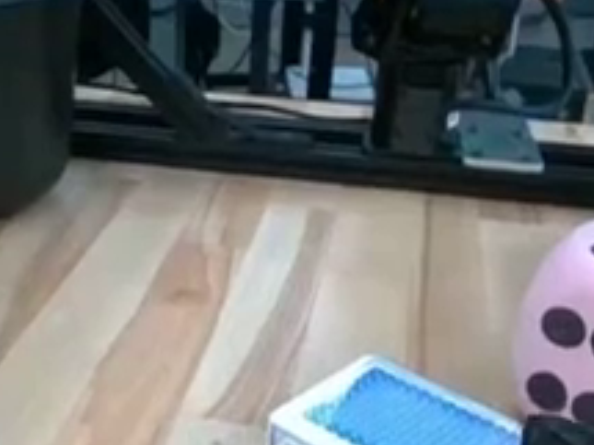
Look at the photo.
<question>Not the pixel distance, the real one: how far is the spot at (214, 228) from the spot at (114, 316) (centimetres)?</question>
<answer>Just about 12.3 cm.</answer>
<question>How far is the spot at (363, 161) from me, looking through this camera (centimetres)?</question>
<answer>About 61.4 cm from the camera.</answer>
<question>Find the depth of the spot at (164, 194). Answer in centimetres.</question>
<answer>The spot at (164, 194) sits about 58.8 cm away.</answer>
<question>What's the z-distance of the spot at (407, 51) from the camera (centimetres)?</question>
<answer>About 58.7 cm from the camera.</answer>
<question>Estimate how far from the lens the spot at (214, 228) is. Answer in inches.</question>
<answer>The camera is 21.5 in from the spot at (214, 228).</answer>
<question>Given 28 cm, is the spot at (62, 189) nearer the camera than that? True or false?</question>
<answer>False</answer>
